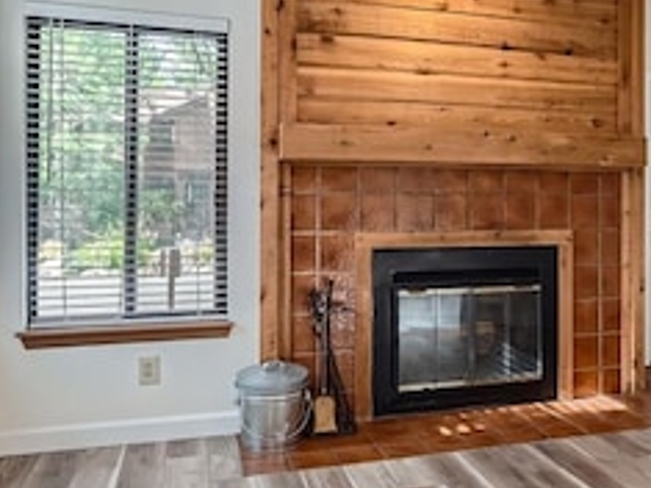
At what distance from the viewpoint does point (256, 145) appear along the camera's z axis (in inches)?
152

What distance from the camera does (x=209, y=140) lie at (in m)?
3.86

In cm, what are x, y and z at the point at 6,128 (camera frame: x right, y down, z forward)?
(-135, -53, 372)

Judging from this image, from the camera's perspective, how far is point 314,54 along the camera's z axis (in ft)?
12.7

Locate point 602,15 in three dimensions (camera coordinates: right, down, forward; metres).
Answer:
(1.64, -1.35, 4.15)

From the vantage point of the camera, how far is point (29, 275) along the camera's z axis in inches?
149

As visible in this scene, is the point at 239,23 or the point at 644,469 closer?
the point at 644,469

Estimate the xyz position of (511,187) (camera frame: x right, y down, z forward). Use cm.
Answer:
(107, -33, 416)

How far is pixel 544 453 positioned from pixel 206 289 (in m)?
1.79

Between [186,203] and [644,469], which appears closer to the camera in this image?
[644,469]

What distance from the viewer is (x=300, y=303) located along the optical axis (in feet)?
13.0

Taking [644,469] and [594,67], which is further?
[594,67]

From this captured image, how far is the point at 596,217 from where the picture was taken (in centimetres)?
429

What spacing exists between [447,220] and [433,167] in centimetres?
30

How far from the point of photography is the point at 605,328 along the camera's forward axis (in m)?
4.31

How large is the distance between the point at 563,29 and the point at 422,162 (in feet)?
3.88

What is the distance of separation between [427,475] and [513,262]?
1.45 metres

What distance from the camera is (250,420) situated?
3669mm

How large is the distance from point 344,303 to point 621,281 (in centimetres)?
169

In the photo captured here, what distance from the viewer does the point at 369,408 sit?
4012 mm

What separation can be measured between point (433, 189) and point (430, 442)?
1322 millimetres
